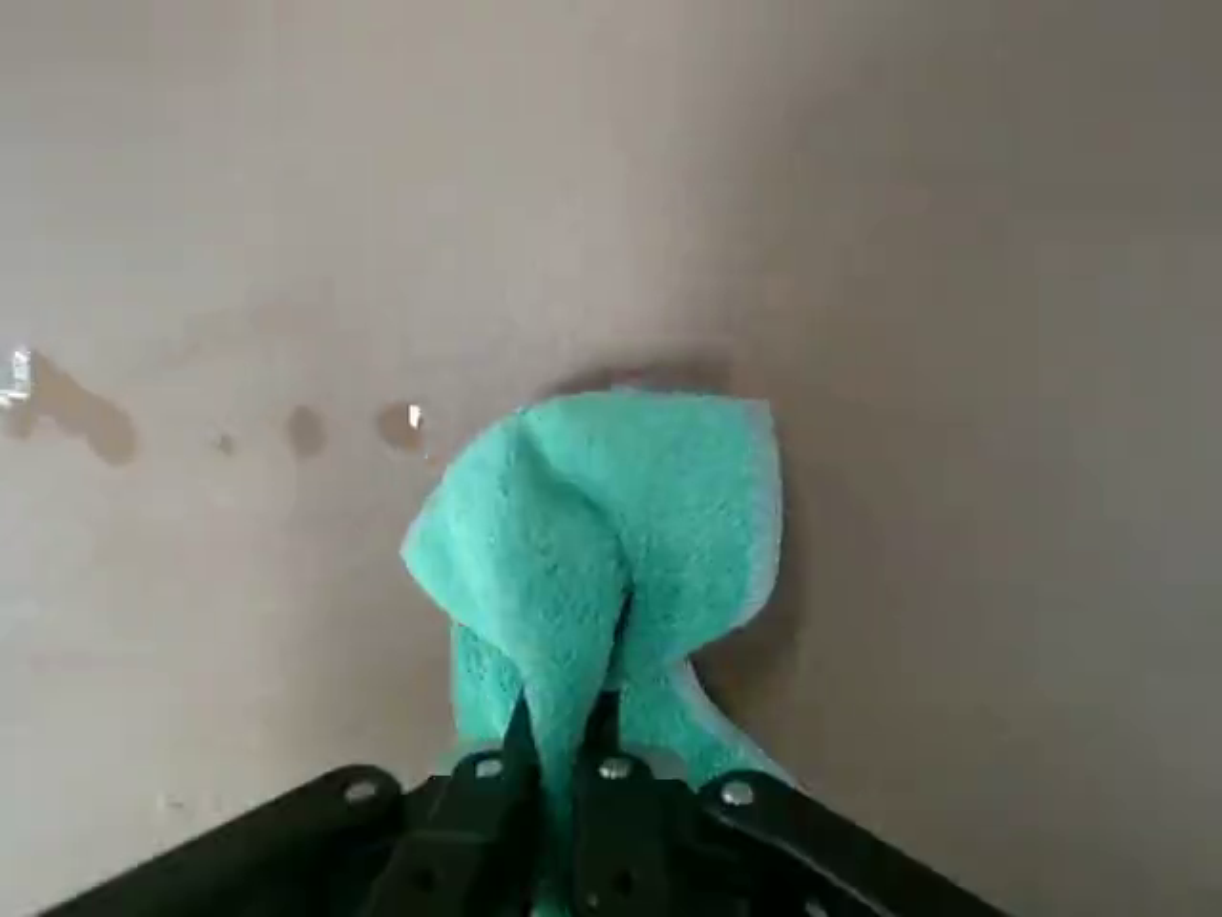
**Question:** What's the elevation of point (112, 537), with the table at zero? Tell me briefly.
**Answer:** Point (112, 537) is 0.0 cm above the table.

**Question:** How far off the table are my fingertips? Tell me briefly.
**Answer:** To bring its tips level with the table, the hand must descend 3.6 cm.

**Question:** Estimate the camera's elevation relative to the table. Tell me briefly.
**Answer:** The lens's height over the table is 16.0 cm.

